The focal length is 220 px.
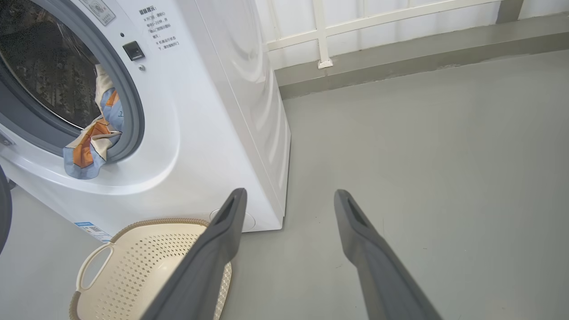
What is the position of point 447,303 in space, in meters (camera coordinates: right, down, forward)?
(0.266, 0.235, 0.351)

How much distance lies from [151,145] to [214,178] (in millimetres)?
129

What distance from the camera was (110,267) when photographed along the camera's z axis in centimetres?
48.0

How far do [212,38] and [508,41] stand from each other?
1.130m

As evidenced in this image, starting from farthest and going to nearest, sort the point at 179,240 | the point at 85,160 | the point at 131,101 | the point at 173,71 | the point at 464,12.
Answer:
the point at 464,12 > the point at 179,240 > the point at 85,160 > the point at 131,101 > the point at 173,71

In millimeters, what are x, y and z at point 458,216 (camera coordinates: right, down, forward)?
(361, 118, 450)

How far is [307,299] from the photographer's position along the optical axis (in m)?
0.413

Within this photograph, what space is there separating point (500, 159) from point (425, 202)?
0.231 metres

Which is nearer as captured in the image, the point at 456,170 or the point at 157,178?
the point at 157,178

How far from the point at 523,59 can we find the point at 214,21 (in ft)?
3.746

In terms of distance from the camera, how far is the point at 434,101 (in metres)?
0.762

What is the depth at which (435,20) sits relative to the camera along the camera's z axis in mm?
953

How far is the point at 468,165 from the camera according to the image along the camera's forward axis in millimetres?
534

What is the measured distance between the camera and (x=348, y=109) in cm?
87.5

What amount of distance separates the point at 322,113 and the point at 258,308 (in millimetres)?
711

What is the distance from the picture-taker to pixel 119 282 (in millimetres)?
490

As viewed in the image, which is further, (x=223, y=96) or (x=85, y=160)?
(x=85, y=160)

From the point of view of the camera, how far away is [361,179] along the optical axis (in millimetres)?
597

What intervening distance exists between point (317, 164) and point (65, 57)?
0.726 metres

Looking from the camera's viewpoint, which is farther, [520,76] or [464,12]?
[464,12]

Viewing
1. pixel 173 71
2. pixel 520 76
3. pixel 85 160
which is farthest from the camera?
pixel 520 76

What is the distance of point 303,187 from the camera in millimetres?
633

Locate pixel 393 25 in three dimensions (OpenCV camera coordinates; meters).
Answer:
(0.496, -0.614, 0.984)
